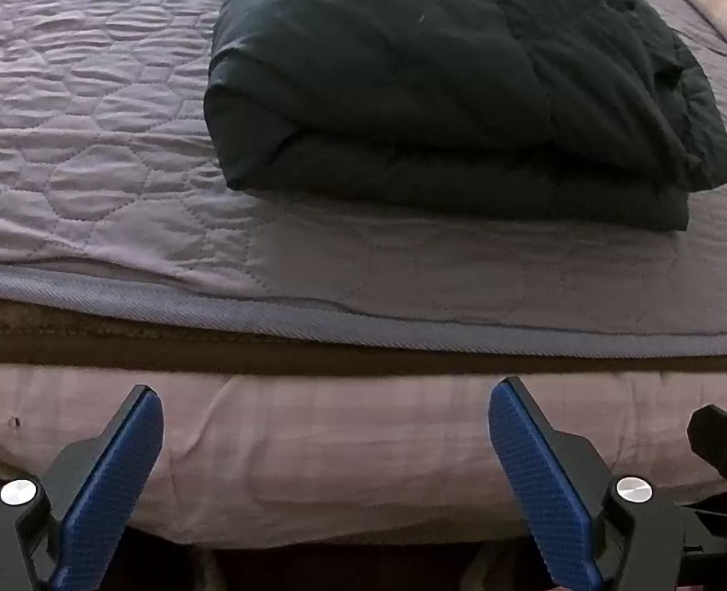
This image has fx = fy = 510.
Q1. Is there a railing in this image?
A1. No.

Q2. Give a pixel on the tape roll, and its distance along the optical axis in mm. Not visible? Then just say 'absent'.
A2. absent

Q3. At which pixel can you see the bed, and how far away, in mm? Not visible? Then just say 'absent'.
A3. column 249, row 462, 199 mm

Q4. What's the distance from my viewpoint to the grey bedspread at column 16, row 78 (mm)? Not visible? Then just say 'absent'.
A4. 263 mm.

